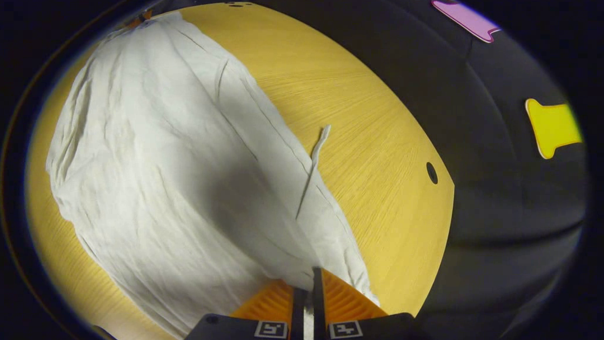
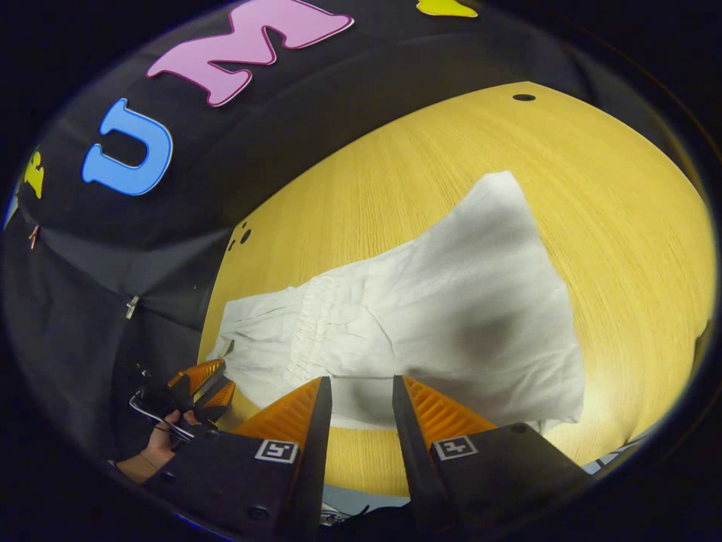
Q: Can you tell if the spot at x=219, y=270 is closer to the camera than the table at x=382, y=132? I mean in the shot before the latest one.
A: Yes
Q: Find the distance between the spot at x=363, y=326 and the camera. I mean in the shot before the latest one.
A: That's 51 millimeters.
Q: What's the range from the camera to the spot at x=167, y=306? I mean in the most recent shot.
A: Somewhere near 732 millimeters.
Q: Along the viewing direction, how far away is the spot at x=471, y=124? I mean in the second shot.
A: The camera is 359 millimeters from the spot at x=471, y=124.
